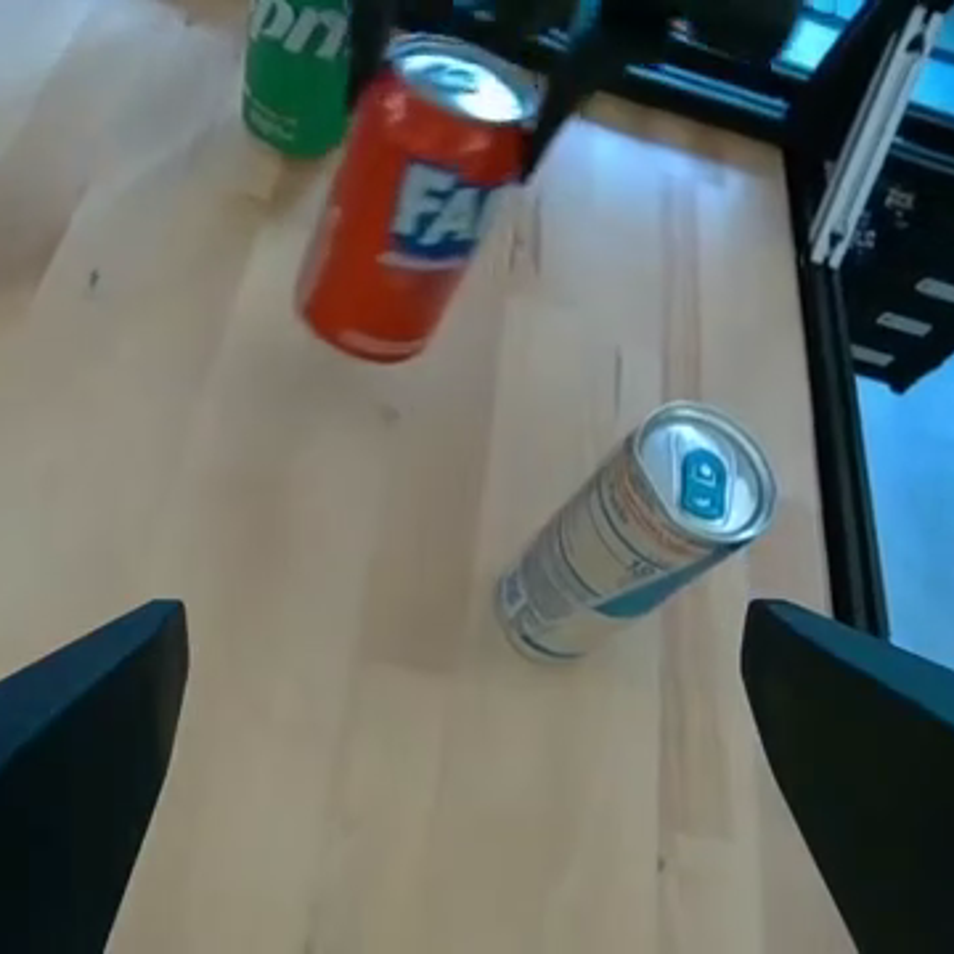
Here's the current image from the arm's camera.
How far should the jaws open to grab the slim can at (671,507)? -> The slim can at (671,507): about 4.8 cm.
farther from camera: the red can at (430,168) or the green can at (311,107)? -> The farther one is the green can.
